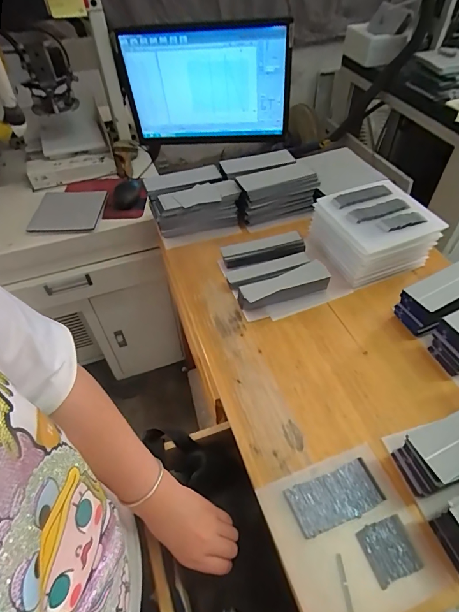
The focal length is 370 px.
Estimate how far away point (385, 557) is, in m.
0.401
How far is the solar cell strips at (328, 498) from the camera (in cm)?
43.7
